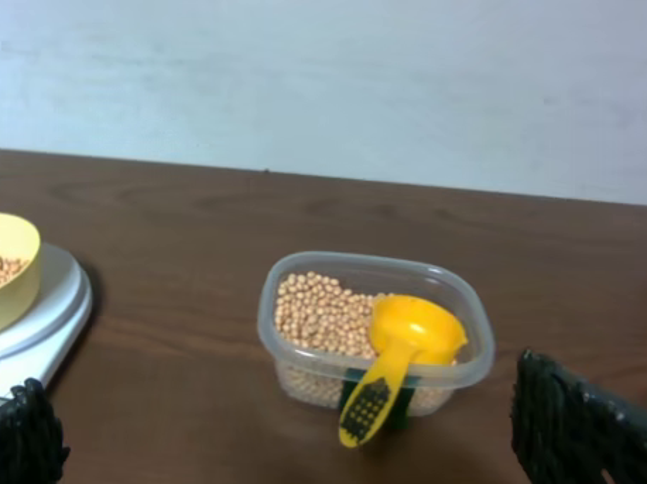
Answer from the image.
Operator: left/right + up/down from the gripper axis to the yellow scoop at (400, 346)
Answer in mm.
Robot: Go 84 mm right and 106 mm down.
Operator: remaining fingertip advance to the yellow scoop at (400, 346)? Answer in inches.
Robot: 6.7 in in the pointing direction.
